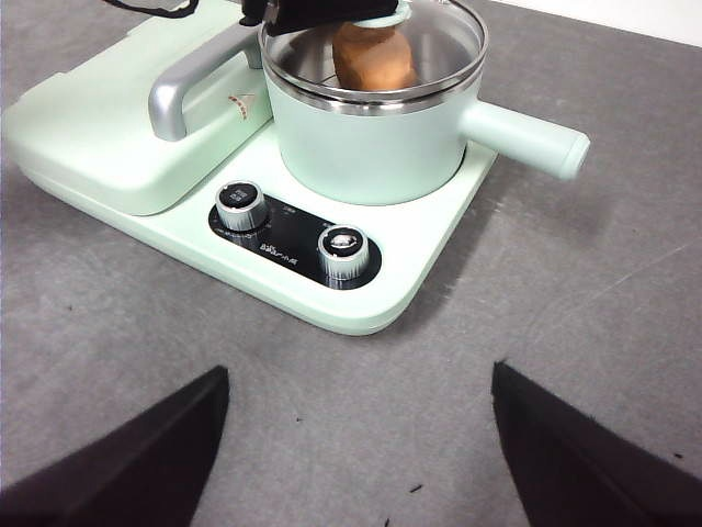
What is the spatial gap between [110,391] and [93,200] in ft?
0.463

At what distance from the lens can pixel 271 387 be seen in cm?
34.0

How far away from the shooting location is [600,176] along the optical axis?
468 millimetres

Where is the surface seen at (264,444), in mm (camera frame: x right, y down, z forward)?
(-60, 116, 316)

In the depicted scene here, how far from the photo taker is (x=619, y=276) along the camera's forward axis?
39.5cm

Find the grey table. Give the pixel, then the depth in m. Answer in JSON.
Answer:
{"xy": [614, 307], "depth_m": 0.377}

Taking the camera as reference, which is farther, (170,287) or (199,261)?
(170,287)

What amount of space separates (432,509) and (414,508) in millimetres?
11

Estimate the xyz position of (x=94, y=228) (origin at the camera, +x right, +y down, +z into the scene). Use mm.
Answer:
(-229, -28, 430)

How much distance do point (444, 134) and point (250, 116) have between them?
16.4 cm

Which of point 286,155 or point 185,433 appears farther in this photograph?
point 286,155

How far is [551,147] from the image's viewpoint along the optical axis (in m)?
0.315

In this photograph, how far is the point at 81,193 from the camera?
375mm

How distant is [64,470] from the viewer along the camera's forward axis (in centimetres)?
7.7

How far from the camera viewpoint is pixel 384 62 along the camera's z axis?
13.57 inches

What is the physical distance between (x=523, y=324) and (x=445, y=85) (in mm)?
182

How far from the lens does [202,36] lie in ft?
1.482

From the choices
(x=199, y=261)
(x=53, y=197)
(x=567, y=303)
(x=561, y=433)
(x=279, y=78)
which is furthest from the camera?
(x=53, y=197)
